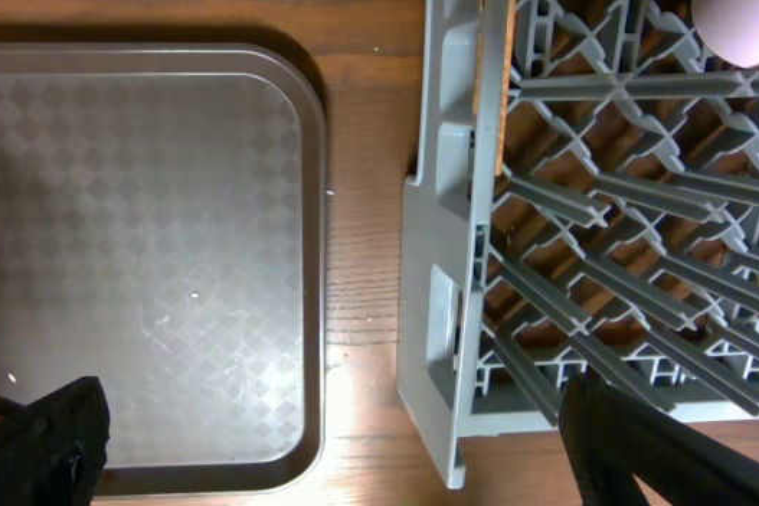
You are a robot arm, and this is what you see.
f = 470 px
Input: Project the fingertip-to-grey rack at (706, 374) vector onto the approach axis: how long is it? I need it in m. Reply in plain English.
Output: Looks like 0.148 m.
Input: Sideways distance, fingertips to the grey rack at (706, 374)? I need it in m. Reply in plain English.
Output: About 0.227 m right, I think.
